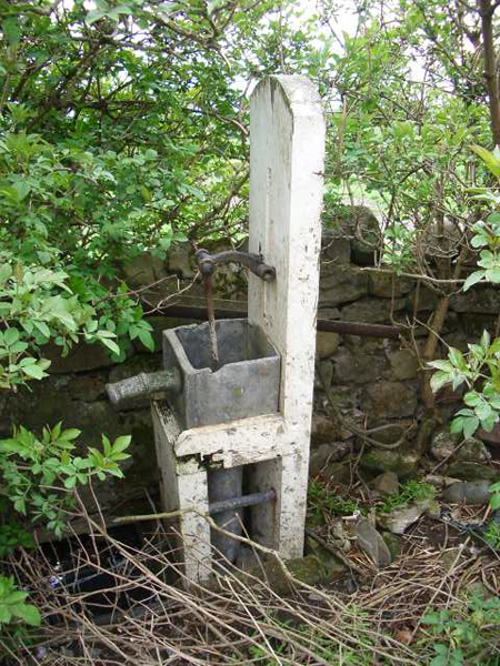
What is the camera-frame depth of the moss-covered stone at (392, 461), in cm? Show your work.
Opposite edges: (360, 459), (417, 465)
Actual size parallel to the image plane ≈ 22.8 cm
Size in the image = sqrt((417 - 360)^2 + (465 - 459)^2) = 57 px
Focal length ≈ 670 px
Distance = focal length * actual size / size in the image = 670 * 22.8 / 57 = 268.0 cm
